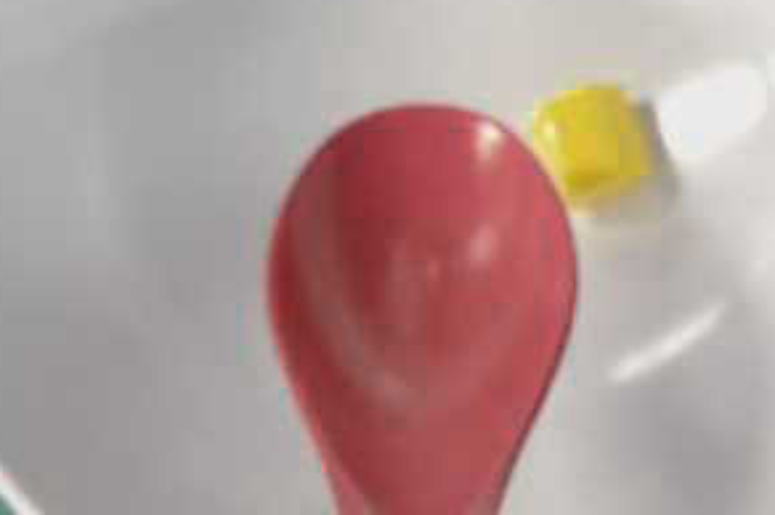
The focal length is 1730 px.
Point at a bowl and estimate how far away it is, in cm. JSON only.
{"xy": [126, 27], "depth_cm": 24.0}
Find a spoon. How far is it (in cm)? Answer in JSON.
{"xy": [415, 285], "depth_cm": 16.9}
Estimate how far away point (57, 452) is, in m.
0.213
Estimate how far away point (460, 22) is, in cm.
25.2
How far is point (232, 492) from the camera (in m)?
0.221
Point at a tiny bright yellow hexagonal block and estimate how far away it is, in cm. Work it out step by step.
Location: (587, 128)
Edge pixels: (571, 92), (609, 194)
Span in pixels = √((609 − 571)² + (194 − 92)²) = 109 px
Physical span ≈ 1.5 cm
Depth = focal length × physical span / span in pixels = 1730 × 1.5 / 109 = 23.8 cm
